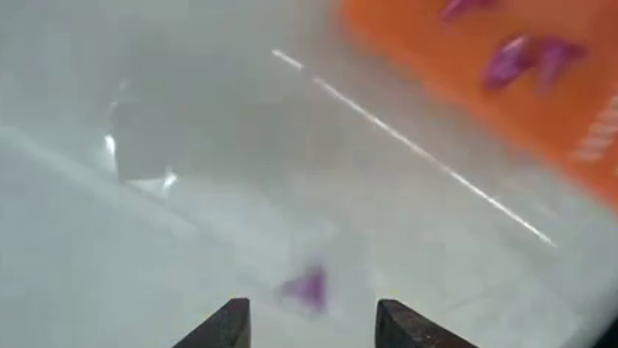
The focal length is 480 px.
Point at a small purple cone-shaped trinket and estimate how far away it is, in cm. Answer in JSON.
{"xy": [510, 63], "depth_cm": 20.9}
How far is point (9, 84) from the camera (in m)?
0.19
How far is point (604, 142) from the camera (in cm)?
21.3
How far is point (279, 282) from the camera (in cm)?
23.6
